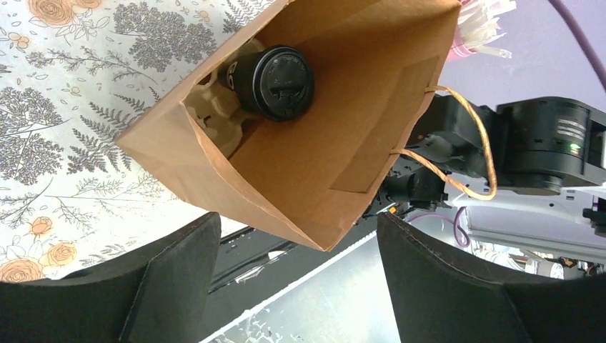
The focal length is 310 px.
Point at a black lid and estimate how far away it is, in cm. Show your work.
Pixel: (283, 81)
Endpoints: (283, 46), (283, 121)
Apparent size = 121 - 46 = 75 px
Real size ≈ 8.7 cm
Depth = focal length * real size / apparent size = 310 * 8.7 / 75 = 36.0 cm
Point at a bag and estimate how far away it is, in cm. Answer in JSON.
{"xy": [295, 184], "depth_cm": 30.8}
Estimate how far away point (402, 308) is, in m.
0.110
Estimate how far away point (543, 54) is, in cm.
65.1
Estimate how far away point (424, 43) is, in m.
0.288
